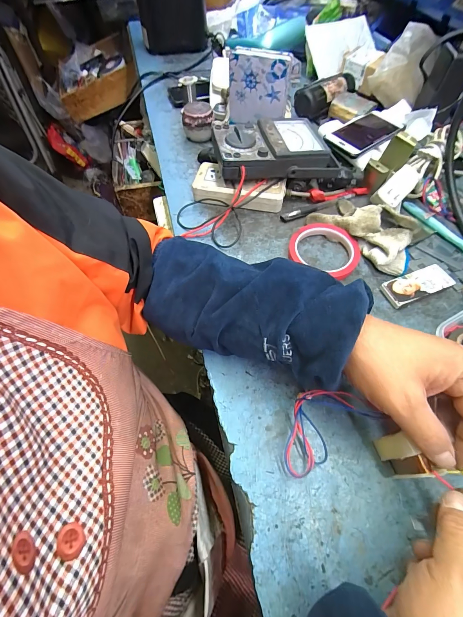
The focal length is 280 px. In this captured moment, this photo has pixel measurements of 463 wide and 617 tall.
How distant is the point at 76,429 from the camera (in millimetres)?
190

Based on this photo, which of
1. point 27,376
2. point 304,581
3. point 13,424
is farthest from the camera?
point 304,581

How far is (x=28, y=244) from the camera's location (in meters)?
0.19

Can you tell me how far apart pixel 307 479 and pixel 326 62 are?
0.94 meters

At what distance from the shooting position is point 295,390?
31.3 cm

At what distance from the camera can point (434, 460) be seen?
0.711 ft

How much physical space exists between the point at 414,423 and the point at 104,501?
8.69 inches

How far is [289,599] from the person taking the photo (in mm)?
227

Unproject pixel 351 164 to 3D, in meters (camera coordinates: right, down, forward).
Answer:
(0.217, -0.260, 0.511)

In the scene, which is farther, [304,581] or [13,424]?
[304,581]

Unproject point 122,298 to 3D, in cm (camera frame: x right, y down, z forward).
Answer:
(-11.3, -1.0, 29.1)

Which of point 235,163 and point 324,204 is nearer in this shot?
point 235,163

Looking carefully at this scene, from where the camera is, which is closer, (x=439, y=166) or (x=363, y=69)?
(x=439, y=166)

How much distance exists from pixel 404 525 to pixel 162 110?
0.84 meters

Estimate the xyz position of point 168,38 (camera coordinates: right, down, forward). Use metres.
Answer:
(-0.174, -0.743, 0.780)

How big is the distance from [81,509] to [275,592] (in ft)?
0.57

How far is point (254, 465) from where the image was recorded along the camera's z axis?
0.28 m

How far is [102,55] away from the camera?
116.4cm

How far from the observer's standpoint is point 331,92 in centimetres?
60.4

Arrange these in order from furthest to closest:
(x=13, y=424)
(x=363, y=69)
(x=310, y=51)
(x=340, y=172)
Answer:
(x=310, y=51) → (x=363, y=69) → (x=340, y=172) → (x=13, y=424)

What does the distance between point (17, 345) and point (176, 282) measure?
0.486 ft

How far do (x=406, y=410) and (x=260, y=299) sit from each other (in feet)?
0.44

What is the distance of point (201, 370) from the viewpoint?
1154mm
